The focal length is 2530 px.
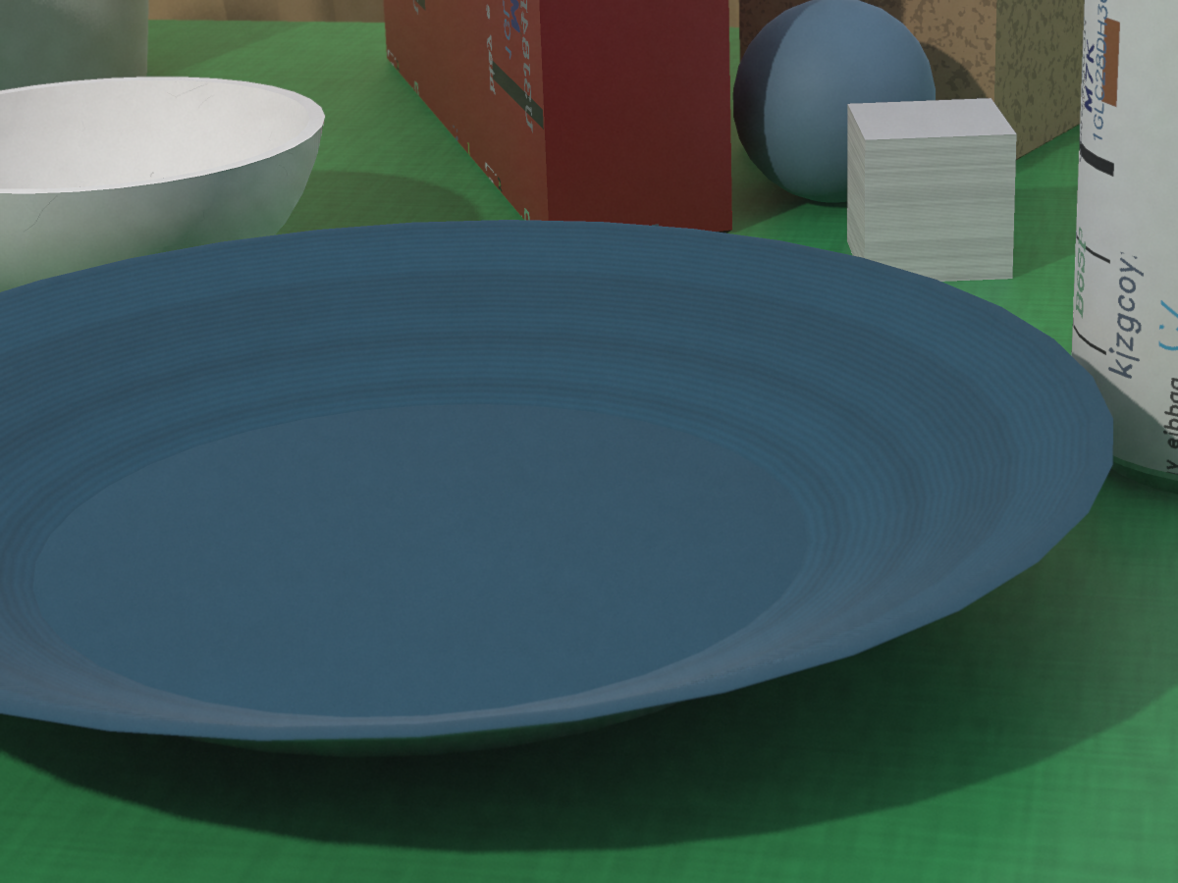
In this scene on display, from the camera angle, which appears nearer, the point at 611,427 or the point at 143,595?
the point at 143,595

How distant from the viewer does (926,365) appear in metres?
0.394

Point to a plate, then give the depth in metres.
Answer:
[503, 478], 0.391 metres

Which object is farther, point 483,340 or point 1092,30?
point 483,340

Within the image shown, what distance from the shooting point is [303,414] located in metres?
0.419

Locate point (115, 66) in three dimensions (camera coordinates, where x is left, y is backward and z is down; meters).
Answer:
(0.123, -0.656, -0.097)

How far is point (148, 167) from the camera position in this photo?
1.733ft

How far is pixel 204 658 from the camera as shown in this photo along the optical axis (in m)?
0.336

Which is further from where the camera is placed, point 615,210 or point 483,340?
point 615,210

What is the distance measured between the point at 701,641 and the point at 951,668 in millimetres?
33

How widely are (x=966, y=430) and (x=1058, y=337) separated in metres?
0.090

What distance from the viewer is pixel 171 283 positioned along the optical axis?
436mm

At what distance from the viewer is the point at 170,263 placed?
43.9cm

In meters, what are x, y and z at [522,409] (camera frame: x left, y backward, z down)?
(0.011, -0.419, -0.005)

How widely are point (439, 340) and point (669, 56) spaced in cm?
10.2

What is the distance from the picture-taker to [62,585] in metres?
0.359

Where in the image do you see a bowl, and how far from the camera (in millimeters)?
[145,147], 529 millimeters

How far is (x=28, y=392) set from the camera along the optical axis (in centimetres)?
40.6

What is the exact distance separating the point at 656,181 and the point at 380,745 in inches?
9.11
